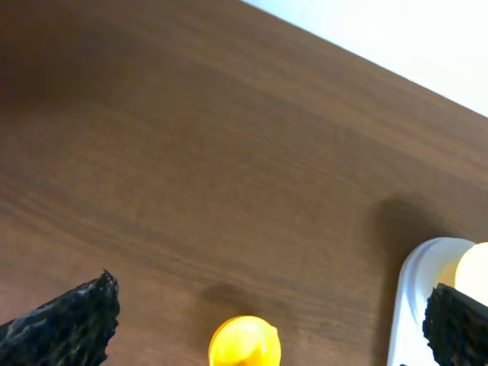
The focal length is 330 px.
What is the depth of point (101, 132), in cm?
37.2
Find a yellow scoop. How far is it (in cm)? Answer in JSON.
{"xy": [244, 344], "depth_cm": 31.2}
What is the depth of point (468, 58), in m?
0.483
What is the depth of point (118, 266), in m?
0.323
